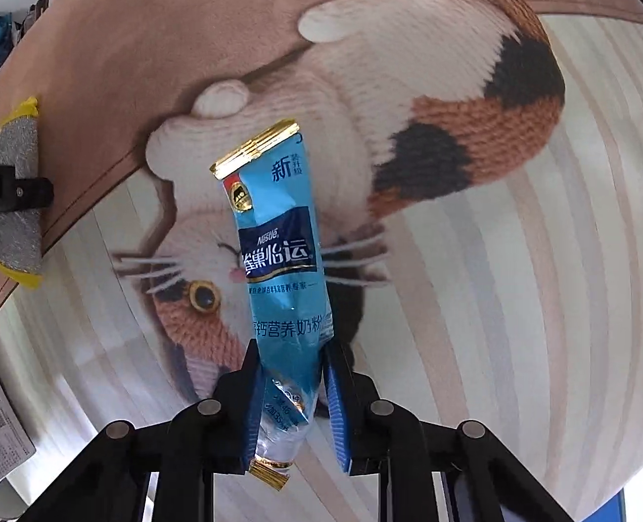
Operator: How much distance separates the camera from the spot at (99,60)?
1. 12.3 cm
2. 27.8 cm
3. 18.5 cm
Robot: 1. 12.3 cm
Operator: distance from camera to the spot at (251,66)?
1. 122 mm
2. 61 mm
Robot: 1. 122 mm
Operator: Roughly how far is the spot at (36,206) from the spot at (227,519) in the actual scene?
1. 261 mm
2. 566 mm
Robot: 1. 261 mm
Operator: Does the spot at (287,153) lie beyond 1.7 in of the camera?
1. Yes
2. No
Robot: 1. Yes
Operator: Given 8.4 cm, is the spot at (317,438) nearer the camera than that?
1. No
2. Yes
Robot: 1. No
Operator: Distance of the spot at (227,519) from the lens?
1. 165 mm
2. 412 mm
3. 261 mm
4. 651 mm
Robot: 1. 165 mm
